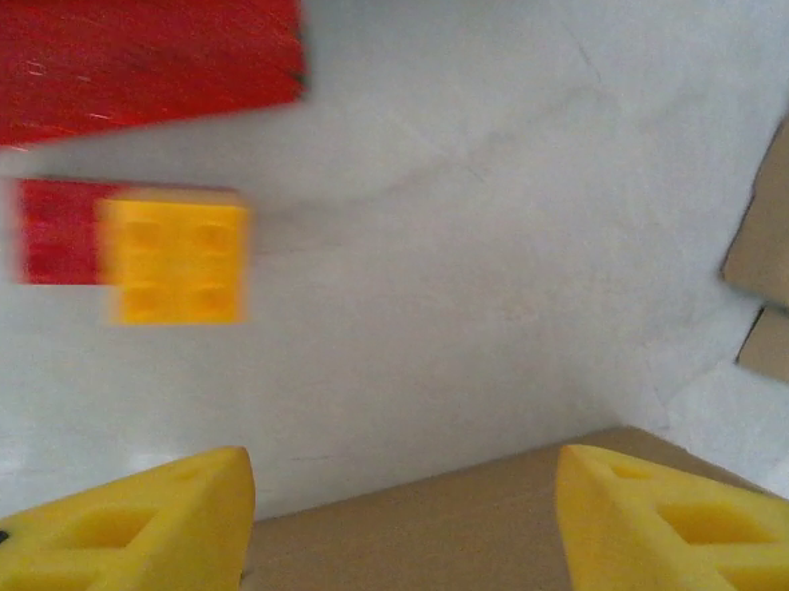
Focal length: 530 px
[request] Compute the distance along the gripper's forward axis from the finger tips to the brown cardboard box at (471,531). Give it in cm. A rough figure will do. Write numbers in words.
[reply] seven centimetres
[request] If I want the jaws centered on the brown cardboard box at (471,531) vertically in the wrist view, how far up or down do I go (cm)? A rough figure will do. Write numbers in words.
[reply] down ten centimetres
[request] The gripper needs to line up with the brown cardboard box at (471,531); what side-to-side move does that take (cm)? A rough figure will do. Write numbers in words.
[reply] right three centimetres
